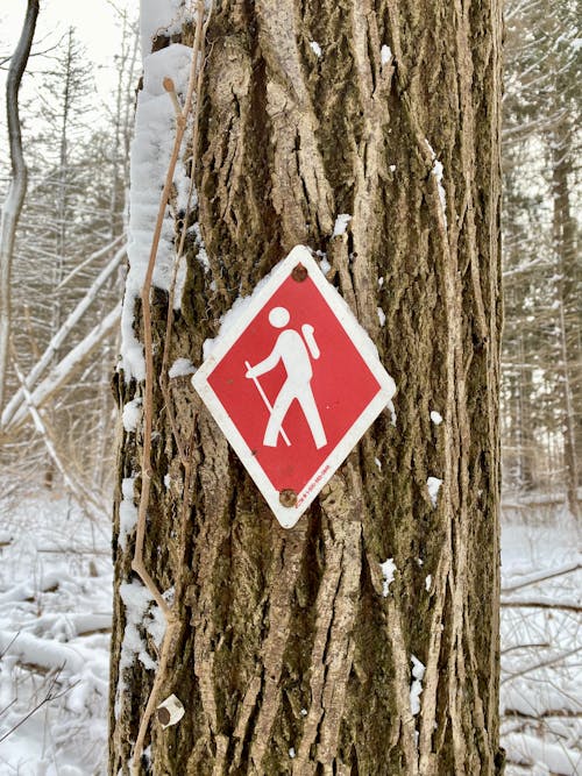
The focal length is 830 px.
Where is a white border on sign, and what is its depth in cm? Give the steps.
Location: (348, 436)
Endpoints: (288, 527), (304, 248)
Size in the image = √((304 - 288)² + (527 - 248)²) = 279 px
True size ≈ 17.8 cm
Distance from the camera = focal length · true size / size in the image = 830 · 17.8 / 279 = 53.0 cm
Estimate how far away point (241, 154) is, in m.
0.542
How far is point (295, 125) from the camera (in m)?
0.535
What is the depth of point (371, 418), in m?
0.529
